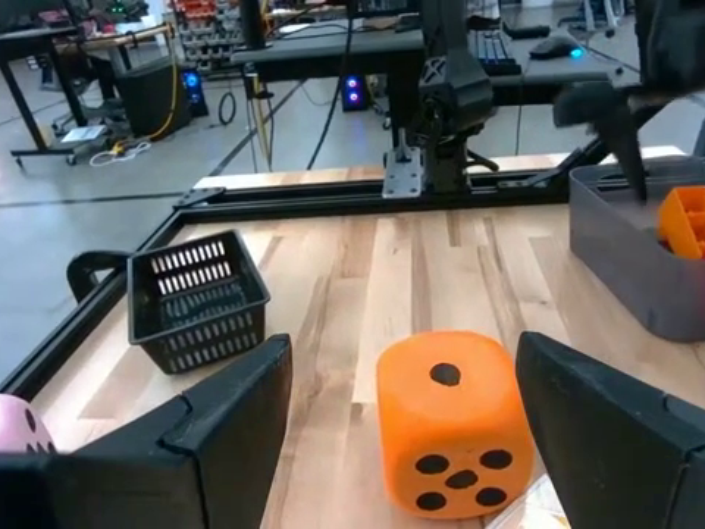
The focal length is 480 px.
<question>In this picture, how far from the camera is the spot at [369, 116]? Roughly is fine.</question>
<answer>160 in, roughly.</answer>
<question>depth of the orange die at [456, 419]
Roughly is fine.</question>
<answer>Its depth is about 9 in.</answer>
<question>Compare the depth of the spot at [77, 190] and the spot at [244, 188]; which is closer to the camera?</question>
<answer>Should be the spot at [244, 188].</answer>
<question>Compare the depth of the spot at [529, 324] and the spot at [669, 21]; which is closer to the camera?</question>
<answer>The spot at [669, 21] sits closer.</answer>
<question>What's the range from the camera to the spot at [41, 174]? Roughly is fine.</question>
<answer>Depth: 150 in.</answer>
